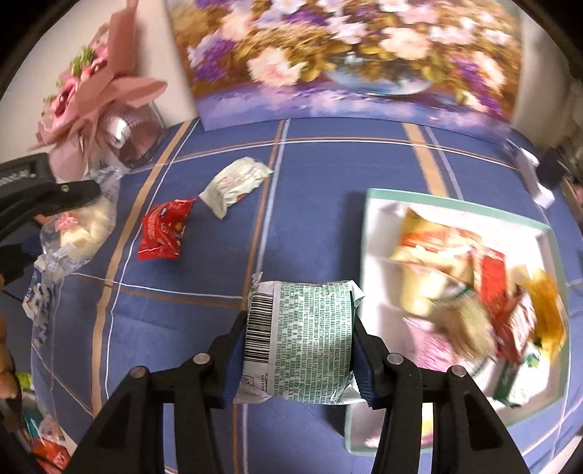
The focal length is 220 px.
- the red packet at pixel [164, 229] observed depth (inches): 8
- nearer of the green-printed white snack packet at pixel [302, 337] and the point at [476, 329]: green-printed white snack packet at pixel [302, 337]
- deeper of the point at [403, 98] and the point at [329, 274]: point at [403, 98]
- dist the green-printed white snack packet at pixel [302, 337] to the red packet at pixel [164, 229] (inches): 8
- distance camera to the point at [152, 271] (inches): 9
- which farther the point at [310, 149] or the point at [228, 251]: point at [310, 149]
